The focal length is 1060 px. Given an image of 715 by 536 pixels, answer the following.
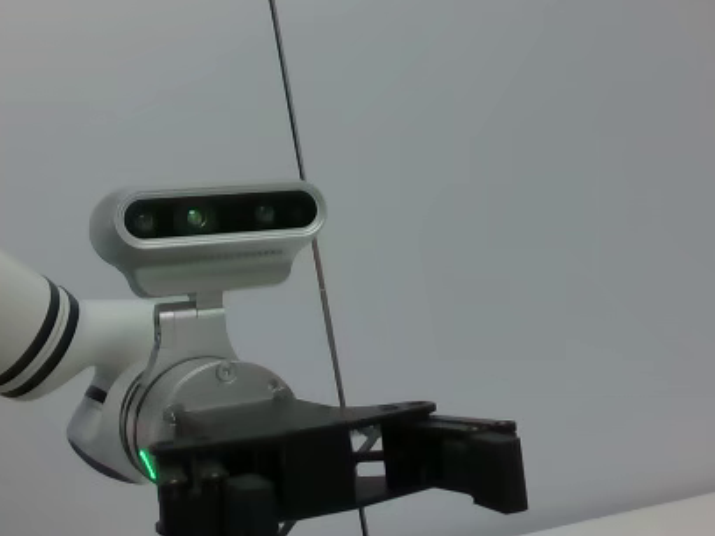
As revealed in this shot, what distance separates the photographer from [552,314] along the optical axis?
2.860 ft

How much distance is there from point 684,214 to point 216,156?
39.2 centimetres

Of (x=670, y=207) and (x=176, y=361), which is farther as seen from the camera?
(x=670, y=207)

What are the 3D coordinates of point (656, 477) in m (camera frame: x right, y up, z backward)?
(0.247, -0.173, -0.891)

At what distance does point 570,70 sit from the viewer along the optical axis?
2.864ft

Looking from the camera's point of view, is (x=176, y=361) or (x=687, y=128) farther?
(x=687, y=128)

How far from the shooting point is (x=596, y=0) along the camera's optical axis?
0.877 m

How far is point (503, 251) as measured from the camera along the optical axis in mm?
864

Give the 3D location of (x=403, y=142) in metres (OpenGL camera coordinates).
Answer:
(0.037, 0.101, -0.849)

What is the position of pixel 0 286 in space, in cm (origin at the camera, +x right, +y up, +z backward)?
(-15.7, -0.8, -47.0)

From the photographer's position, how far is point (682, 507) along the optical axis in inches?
34.61

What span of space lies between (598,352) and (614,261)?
0.250 feet

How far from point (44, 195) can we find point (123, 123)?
0.080m

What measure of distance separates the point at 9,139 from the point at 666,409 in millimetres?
568

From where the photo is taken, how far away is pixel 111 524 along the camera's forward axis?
0.799m

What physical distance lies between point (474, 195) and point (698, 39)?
0.775 feet

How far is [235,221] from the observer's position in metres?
0.459

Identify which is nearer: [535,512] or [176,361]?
[176,361]

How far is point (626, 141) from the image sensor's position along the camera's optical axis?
2.892 ft

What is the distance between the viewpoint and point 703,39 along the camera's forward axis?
2.930 feet

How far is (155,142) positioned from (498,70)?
28.3 cm
